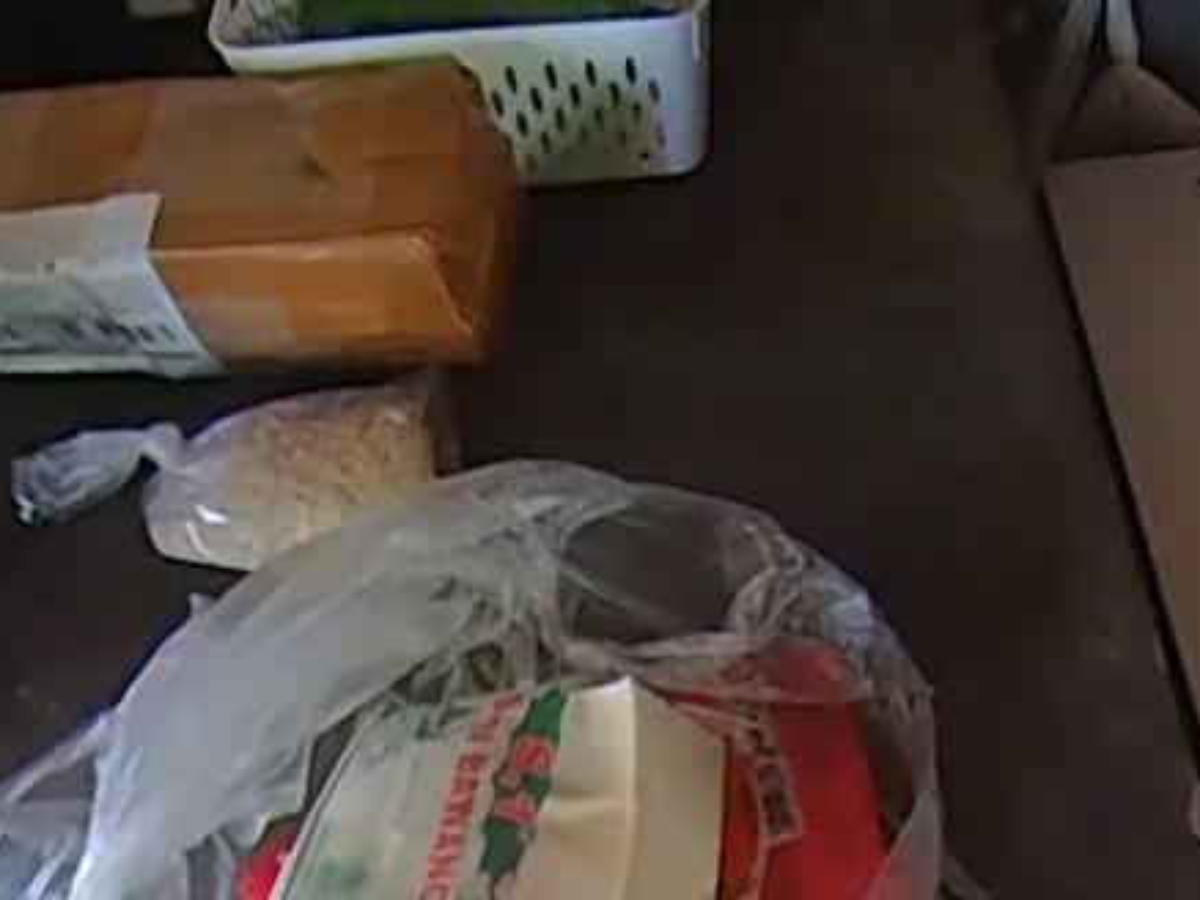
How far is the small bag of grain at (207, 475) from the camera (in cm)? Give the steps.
Opposite edges: (20, 522), (458, 443)
True span ≈ 16.1 cm
Apparent span = √((458 - 20)² + (522 - 443)²) = 445 px
Focal length ≈ 1560 px
Distance from the camera = focal length · true span / apparent span = 1560 · 16.1 / 445 = 56.4 cm
